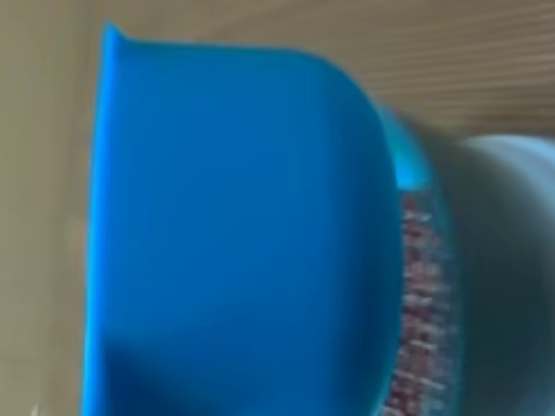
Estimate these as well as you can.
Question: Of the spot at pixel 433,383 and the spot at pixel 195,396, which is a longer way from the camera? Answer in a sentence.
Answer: Comparing how far the spot at pixel 433,383 and the spot at pixel 195,396 are from the camera, the farther is the spot at pixel 433,383.

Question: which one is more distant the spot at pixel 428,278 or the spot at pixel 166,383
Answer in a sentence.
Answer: When the spot at pixel 428,278 and the spot at pixel 166,383 are compared by camera distance, the farther is the spot at pixel 428,278.

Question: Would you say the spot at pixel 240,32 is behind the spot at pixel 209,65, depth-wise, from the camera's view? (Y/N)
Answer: Y

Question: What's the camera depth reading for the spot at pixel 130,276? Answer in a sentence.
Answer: Seen from the camera, the spot at pixel 130,276 lies at a depth of 0.104 metres.

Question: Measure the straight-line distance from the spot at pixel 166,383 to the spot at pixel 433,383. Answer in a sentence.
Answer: The distance of the spot at pixel 166,383 from the spot at pixel 433,383 is about 0.124 metres.

